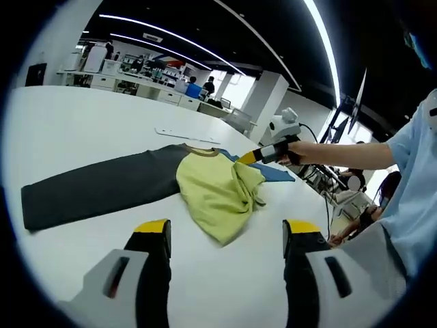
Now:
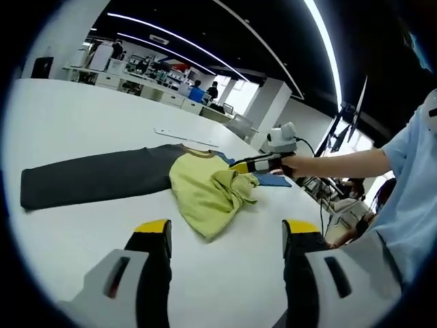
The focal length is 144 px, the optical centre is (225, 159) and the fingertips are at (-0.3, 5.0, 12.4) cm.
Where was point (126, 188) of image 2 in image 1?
[133, 197]
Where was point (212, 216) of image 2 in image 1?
[225, 219]
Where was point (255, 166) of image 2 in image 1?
[261, 152]
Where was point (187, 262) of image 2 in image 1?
[197, 265]
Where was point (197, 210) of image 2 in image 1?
[209, 214]
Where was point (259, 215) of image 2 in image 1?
[267, 213]
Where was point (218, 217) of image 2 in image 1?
[230, 220]
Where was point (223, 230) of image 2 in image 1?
[237, 233]
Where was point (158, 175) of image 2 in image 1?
[165, 179]
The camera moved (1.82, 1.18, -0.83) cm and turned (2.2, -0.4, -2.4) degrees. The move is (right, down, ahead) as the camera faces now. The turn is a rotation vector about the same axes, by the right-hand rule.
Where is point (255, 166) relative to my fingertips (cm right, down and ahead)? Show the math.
Match in image 1: (261, 152)
Lens distortion: small
With the camera's turn undone = (261, 152) rotated by (-2.2, 0.4, 2.4) degrees = (262, 159)
Parallax in x = 262 − 255 = 7 px, too small to triangulate
Estimated depth ≈ 35.0 cm
Right of the camera = (x − centre x) × depth ÷ focal length = (255 − 225) × 35.0 ÷ 144 = 7.3 cm
Down from the camera = (y − centre y) × depth ÷ focal length = (166 − 159) × 35.0 ÷ 144 = 1.7 cm
From the fingertips = (right, down, depth) − fingertips = (7.3, 1.7, 35.0) − (-0.3, 5.0, 12.4) = (7.6, -3.3, 22.6) cm
Between the fingers? no
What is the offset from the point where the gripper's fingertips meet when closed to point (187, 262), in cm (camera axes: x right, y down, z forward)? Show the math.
Match in image 1: (197, 265)
Lens distortion: too large to triangulate
Estimated depth ≈ 14.9 cm
Right of the camera ≈ -5.0 cm
Down from the camera ≈ 13.5 cm
From the fingertips = (right, down, depth) − fingertips = (-5.0, 13.5, 14.9) − (-0.3, 5.0, 12.4) = (-4.7, 8.5, 2.5) cm
Between the fingers? no
